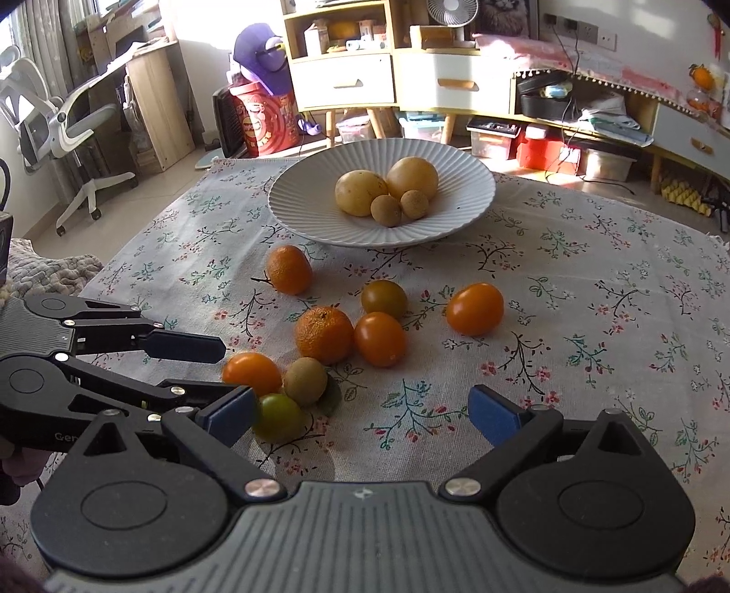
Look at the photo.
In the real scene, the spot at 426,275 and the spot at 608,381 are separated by 15.3 cm, point to point.
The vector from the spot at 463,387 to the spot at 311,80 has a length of 121.3 cm.
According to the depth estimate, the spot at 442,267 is 25.4 cm from the camera.
